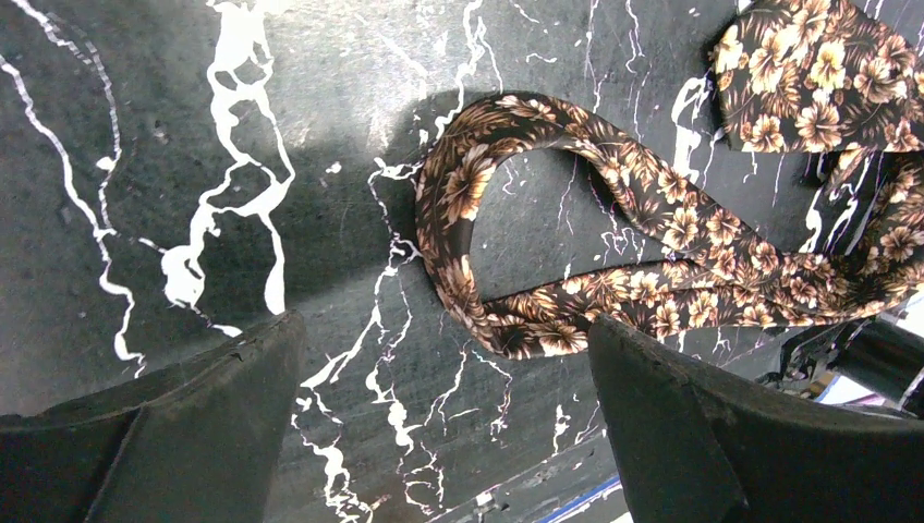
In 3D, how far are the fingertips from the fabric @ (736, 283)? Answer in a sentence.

It's 0.221m.

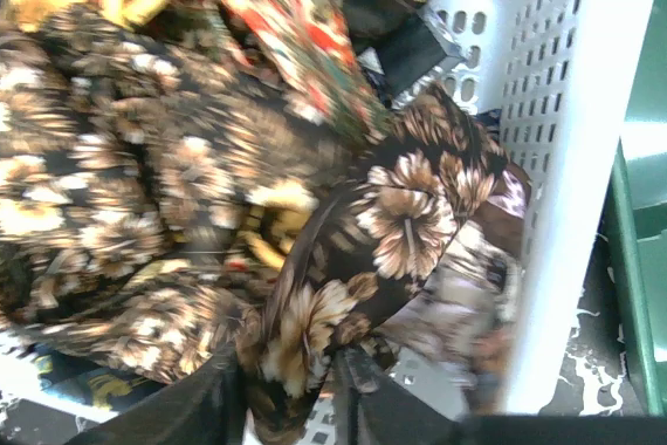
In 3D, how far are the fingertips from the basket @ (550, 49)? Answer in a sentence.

It's 0.146m.

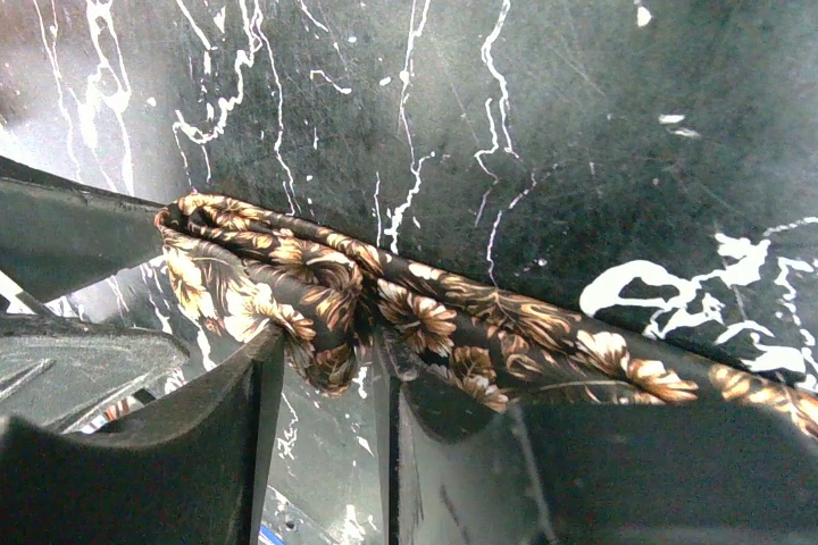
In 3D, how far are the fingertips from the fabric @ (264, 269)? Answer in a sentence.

It's 0.027m.

